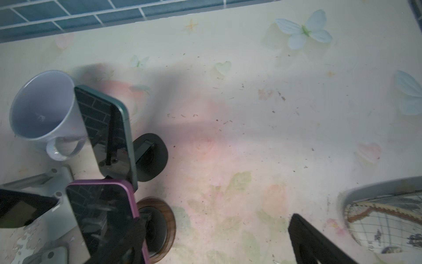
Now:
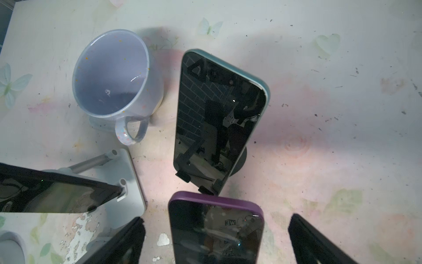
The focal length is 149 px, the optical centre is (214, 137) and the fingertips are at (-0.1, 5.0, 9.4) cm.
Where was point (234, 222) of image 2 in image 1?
[111, 194]
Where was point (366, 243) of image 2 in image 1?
[255, 211]
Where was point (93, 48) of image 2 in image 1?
[30, 86]
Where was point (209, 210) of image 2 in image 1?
[93, 189]
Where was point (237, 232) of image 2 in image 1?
[115, 203]
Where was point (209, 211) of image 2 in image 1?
[93, 190]
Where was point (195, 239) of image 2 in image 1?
[90, 215]
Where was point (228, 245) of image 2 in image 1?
[107, 212]
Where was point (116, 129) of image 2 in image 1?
[47, 147]
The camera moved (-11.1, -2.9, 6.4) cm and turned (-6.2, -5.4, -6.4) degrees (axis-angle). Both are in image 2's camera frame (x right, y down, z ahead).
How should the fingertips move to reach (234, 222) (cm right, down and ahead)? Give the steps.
Match in image 1: (111, 194)
Lens distortion: small
Corrected for the turn = (111, 194) rotated by (6.2, 5.4, 6.4) degrees = (129, 164)
Parallax in x = 129 − 234 = -105 px
Pixels from centre = 129 − 214 = -85 px
Depth = (focal length × move right − pixels from centre × move ahead) ÷ parallax = (149 × (-11.1) − (-85) × 6.4) ÷ (-105) = (-1653.9 − (-544)) ÷ (-105) = -1109.9 ÷ (-105) = 10.6 cm
Right of the camera ≈ 1.4 cm
Down from the camera ≈ 5.6 cm
From the fingertips = (right, down, depth) − fingertips = (1.4, 5.6, 10.6) − (-0.1, 5.0, 9.4) = (1.5, 0.6, 1.2) cm
Is that point where the fingertips would close? maybe
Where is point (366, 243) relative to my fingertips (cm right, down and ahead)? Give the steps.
Match in image 1: (255, 211)
Lens distortion: small
Corrected for the turn = (255, 211) rotated by (6.2, 5.4, 6.4) degrees = (261, 198)
Parallax in x = 261 − 366 = -105 px
Pixels from centre = 261 − 214 = 47 px
Depth = (focal length × move right − pixels from centre × move ahead) ÷ parallax = (149 × (-11.1) − 47 × 6.4) ÷ (-105) = (-1653.9 − 300.8) ÷ (-105) = -1954.7 ÷ (-105) = 18.6 cm
Right of the camera ≈ 19.2 cm
Down from the camera ≈ 12.4 cm
From the fingertips = (right, down, depth) − fingertips = (19.2, 12.4, 18.6) − (-0.1, 5.0, 9.4) = (19.3, 7.4, 9.2) cm
Is that point where the fingertips would close? no
